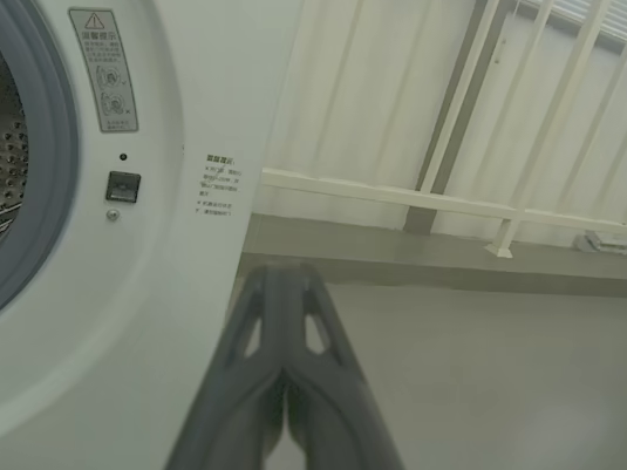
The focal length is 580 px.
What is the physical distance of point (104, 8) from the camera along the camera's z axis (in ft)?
1.08

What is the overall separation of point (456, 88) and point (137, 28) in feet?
3.67

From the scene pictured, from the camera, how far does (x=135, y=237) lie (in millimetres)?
404

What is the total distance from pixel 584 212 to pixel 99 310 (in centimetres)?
148.7

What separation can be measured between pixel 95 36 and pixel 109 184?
0.321ft

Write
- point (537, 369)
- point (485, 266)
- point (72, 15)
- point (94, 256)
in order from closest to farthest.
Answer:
point (72, 15) → point (94, 256) → point (537, 369) → point (485, 266)

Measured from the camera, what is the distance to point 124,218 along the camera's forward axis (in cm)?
39.5

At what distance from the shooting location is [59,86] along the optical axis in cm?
33.7

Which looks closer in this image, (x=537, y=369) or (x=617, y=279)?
(x=537, y=369)

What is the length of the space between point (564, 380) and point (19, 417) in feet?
3.61

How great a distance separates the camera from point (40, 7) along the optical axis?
315 millimetres

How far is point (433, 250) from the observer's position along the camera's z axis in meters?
1.57

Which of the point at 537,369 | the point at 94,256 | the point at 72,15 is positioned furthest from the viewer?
the point at 537,369

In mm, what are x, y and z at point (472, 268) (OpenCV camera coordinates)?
(406, 85, 1490)

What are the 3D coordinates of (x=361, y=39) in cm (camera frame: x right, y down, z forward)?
(10.8, -43.2, 123.6)

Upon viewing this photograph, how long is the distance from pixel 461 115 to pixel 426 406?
2.286 ft

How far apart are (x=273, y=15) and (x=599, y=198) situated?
1475 millimetres

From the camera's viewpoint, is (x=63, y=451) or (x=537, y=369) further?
(x=537, y=369)

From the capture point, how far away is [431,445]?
946mm

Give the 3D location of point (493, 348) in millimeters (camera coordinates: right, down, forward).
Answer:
(387, 242, 1272)

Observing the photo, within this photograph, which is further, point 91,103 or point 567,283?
point 567,283

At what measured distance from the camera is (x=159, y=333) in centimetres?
43.2

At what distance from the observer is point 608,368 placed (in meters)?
1.31
